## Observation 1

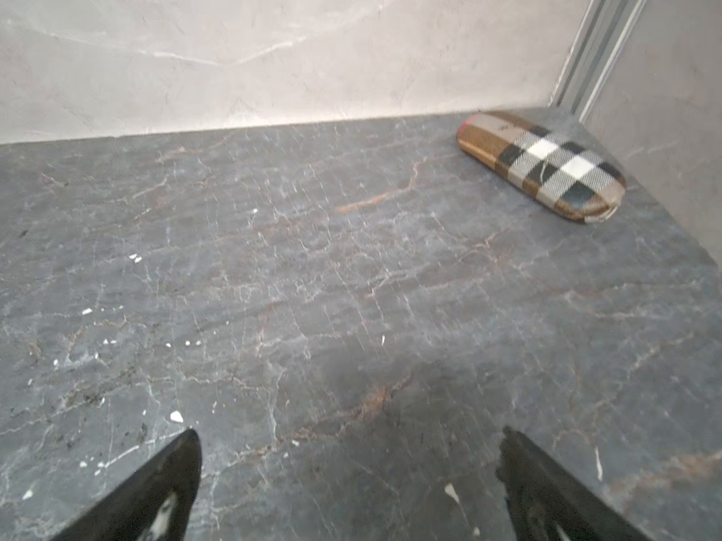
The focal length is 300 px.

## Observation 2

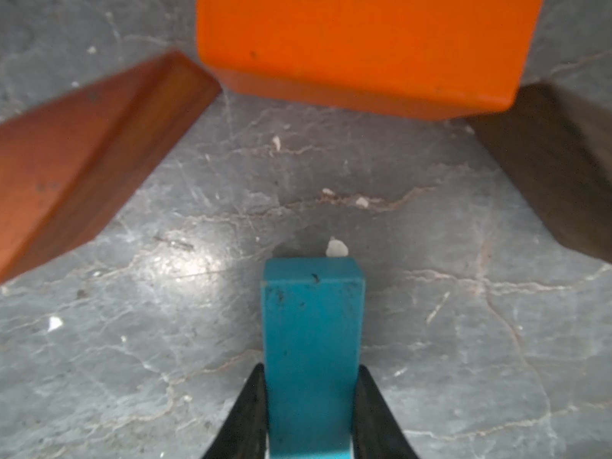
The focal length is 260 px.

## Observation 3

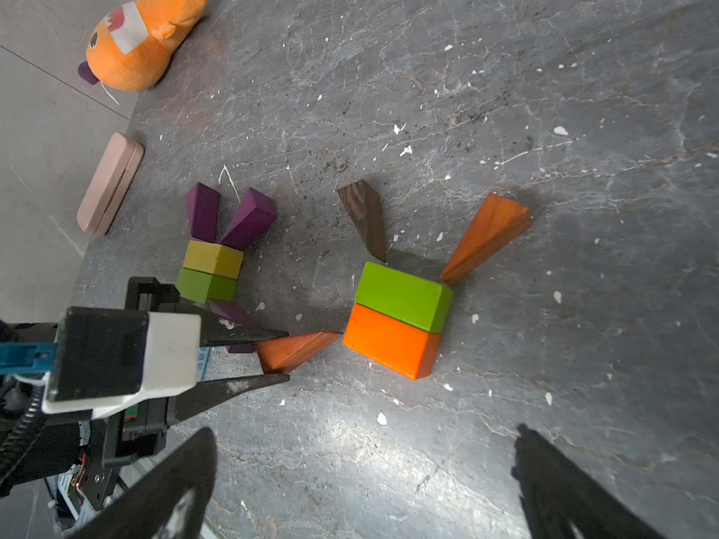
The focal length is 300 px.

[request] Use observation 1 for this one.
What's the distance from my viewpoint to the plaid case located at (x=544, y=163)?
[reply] 26.5 cm
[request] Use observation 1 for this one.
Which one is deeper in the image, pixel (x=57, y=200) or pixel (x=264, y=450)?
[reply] Pixel (x=57, y=200)
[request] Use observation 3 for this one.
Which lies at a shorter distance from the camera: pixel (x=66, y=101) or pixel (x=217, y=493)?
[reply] Pixel (x=217, y=493)
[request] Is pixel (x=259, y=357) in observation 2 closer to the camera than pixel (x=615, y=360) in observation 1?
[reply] Yes
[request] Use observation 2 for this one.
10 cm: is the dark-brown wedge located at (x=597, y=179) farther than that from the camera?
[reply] No
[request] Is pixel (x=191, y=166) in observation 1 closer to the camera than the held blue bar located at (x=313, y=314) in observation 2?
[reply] No
